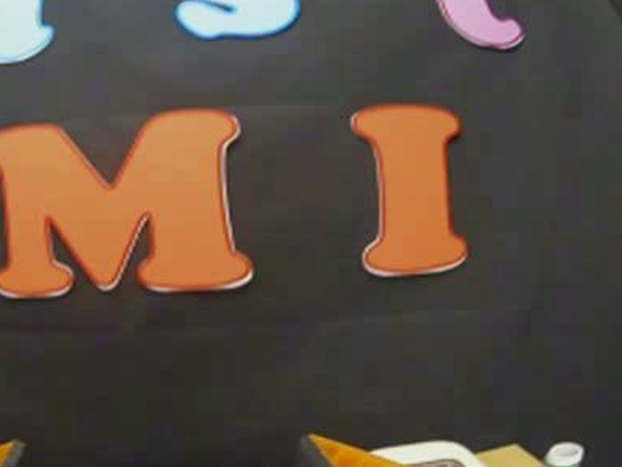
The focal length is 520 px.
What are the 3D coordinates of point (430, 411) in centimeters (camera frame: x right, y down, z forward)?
(19.6, 29.9, 74.3)

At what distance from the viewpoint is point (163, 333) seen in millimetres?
665

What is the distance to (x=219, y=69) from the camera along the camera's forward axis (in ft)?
2.208

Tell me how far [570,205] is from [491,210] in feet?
0.525

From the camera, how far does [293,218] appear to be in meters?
0.678

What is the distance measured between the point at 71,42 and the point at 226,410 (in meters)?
0.636

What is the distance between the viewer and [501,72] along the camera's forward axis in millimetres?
750

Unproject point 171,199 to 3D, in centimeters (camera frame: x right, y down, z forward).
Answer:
(-17.5, -5.2, 65.0)

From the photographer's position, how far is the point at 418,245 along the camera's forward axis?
2.351 feet

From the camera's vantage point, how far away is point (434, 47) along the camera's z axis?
73.3cm

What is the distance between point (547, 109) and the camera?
77.0 centimetres

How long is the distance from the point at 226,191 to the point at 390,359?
351mm

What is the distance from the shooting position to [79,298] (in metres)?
0.642

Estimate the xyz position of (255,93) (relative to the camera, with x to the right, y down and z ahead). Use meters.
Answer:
(-0.067, -0.215, 0.681)

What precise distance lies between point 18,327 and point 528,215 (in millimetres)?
772

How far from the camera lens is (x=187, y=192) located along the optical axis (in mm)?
653

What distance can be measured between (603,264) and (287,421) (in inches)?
23.79

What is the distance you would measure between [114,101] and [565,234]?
709 millimetres
